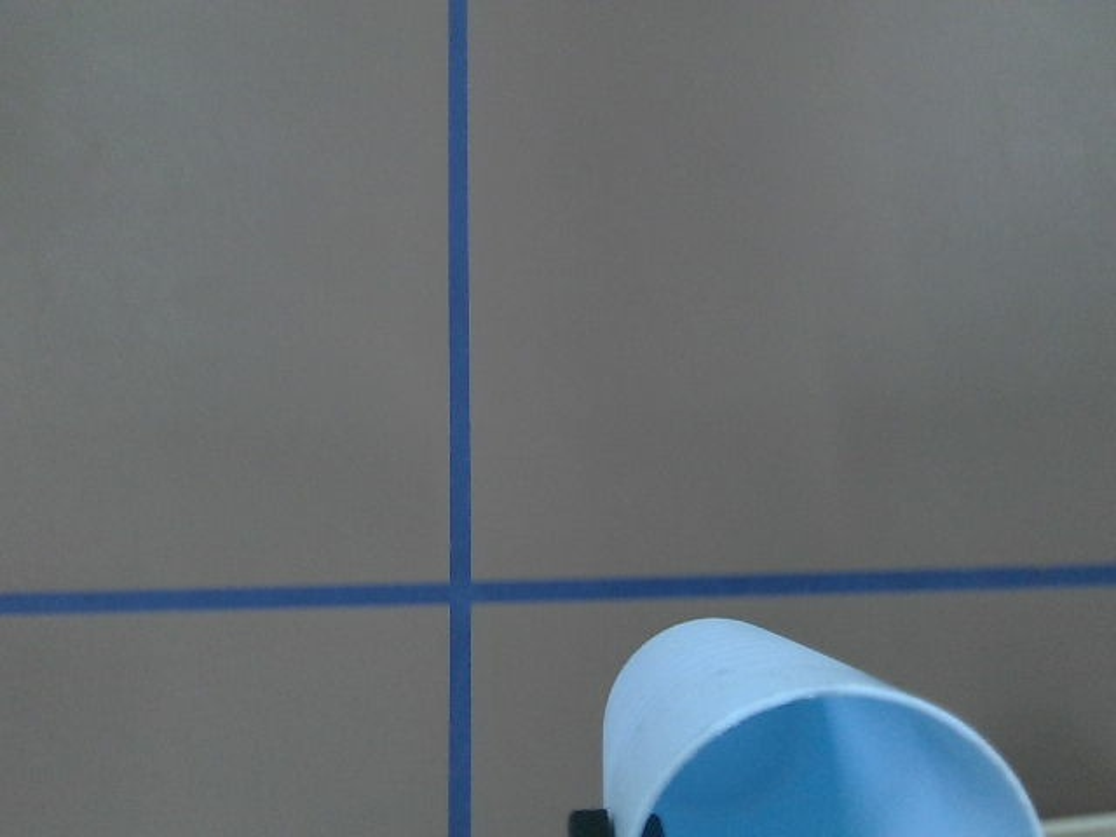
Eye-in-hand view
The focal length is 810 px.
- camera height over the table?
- approx. 0.382 m
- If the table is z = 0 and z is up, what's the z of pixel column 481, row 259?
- approx. 0.000 m
